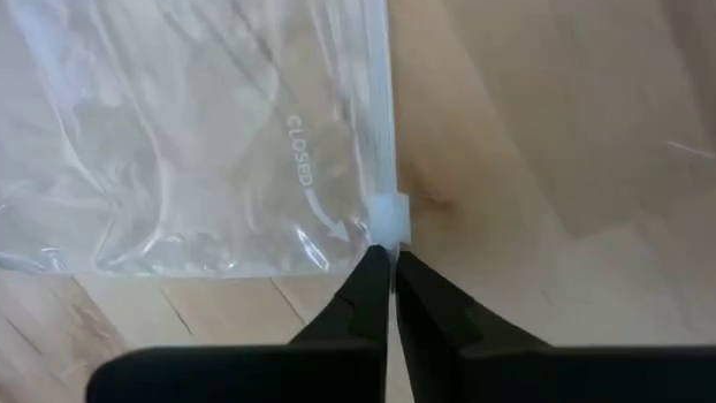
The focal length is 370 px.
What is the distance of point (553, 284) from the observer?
98 mm

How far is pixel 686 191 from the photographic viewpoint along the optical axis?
0.083 meters

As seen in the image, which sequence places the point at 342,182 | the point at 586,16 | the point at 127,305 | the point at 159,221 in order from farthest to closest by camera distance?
the point at 127,305 → the point at 159,221 → the point at 342,182 → the point at 586,16

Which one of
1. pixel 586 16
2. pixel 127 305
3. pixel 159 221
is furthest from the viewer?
pixel 127 305

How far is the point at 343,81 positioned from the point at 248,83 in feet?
0.094

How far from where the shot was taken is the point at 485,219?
0.321 feet

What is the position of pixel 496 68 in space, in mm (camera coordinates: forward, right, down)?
(86, 32, -31)

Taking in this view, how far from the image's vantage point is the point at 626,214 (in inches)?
3.45

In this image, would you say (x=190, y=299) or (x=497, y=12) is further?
(x=190, y=299)

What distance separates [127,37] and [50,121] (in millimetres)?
51

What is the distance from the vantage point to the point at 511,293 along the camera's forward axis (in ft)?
0.336

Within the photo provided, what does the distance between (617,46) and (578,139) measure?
0.020m

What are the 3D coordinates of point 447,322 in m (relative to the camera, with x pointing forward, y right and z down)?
(0.066, 0.016, 0.021)

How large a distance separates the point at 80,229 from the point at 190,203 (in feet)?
0.196

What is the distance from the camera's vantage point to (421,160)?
9.8 cm

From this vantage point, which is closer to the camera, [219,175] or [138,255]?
[219,175]

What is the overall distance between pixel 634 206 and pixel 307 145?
3.27 inches

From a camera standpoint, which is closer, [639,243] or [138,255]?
[639,243]

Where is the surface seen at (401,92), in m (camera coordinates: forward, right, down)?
(0.094, 0.011, -0.027)

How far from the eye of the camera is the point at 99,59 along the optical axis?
0.117 m

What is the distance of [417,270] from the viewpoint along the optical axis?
9.0 centimetres

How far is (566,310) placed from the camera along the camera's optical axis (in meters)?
0.099

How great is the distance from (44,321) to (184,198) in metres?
0.122
